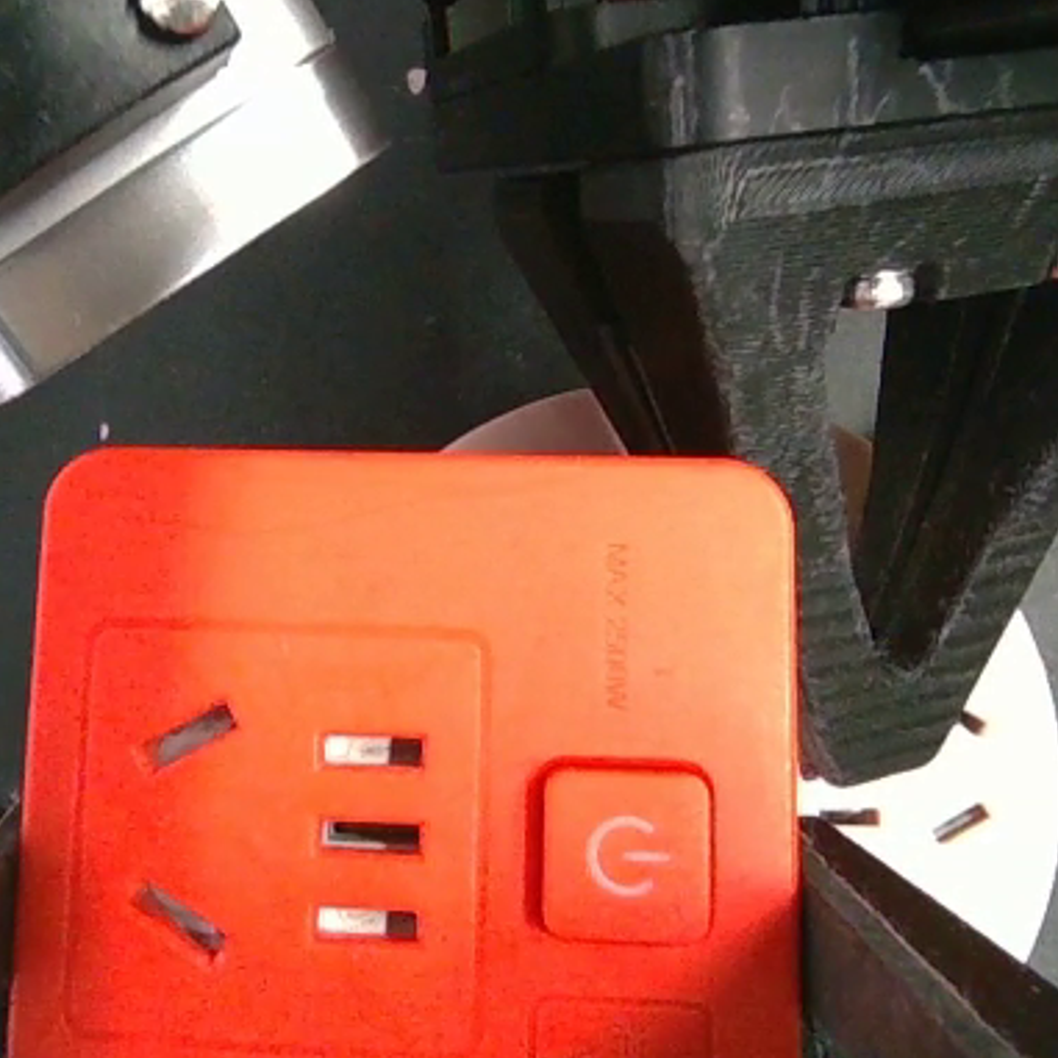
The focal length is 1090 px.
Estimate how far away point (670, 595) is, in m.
0.083
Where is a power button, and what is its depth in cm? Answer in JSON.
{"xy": [626, 853], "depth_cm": 8.0}
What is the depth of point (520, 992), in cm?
8.0
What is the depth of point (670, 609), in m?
0.083
